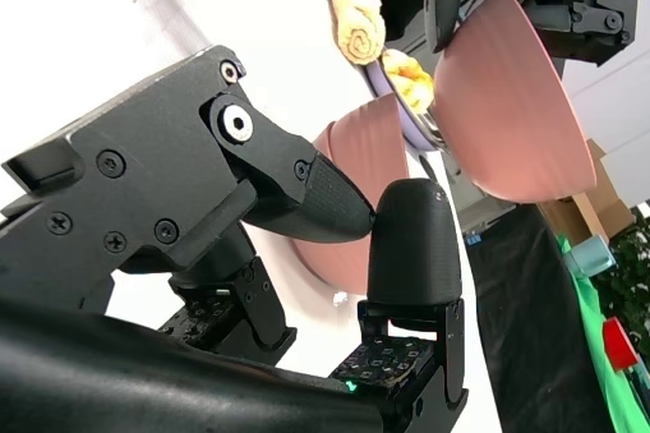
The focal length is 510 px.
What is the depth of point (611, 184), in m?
2.063
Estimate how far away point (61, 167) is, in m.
0.069
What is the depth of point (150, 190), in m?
0.073
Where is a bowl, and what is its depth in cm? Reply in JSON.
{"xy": [501, 109], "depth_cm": 26.1}
